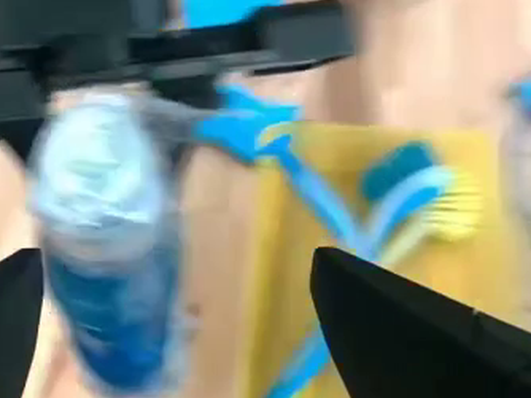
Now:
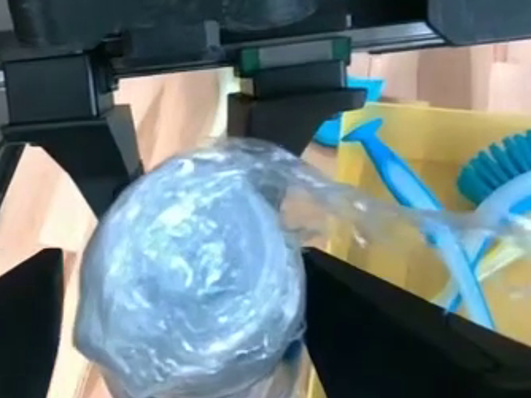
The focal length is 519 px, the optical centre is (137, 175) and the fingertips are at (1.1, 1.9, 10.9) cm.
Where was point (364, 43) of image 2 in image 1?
[237, 60]
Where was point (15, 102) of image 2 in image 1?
out of view
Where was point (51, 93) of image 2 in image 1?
[3, 97]
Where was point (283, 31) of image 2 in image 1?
[172, 52]
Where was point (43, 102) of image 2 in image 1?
out of view
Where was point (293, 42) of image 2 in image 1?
[181, 62]
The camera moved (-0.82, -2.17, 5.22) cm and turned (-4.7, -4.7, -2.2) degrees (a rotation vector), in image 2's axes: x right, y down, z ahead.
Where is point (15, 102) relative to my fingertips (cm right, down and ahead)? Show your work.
Match in image 1: out of view, so can't triangulate
Depth ~ 13.7 cm
Right of the camera = (x - centre x) * depth / focal length = (15 - 137) * 13.7 / 519 = -3.2 cm
Down from the camera = (y - centre y) * depth / focal length = (102 - 175) * 13.7 / 519 = -1.9 cm
From the fingertips = (right, down, depth) - fingertips = (-3.2, -1.9, 13.7) - (1.1, 1.9, 10.9) = (-4.3, -3.8, 2.8) cm
Between the fingers? no
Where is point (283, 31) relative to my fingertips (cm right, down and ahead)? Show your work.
Match in image 1: (172, 52)
Lens distortion: small
With the camera's turn undone = (172, 52) rotated by (4.7, 4.7, 2.2) degrees = (222, 7)
Shift in x = 222 - 283 = -61 px
Pixels from centre = 222 - 137 = 85 px
Depth = (focal length * move right - pixels from centre * move ahead) / shift = (519 * (-0.82) - 85 * 5.22) / (-61) = (-425.58 - 443.7) / (-61) = -869.28 / (-61) = 14.3 cm
Right of the camera = (x - centre x) * depth / focal length = (283 - 137) * 14.3 / 519 = 4.0 cm
Down from the camera = (y - centre y) * depth / focal length = (31 - 175) * 14.3 / 519 = -4.0 cm
From the fingertips = (right, down, depth) - fingertips = (4.0, -4.0, 14.3) - (1.1, 1.9, 10.9) = (2.9, -5.9, 3.4) cm
Between the fingers? no
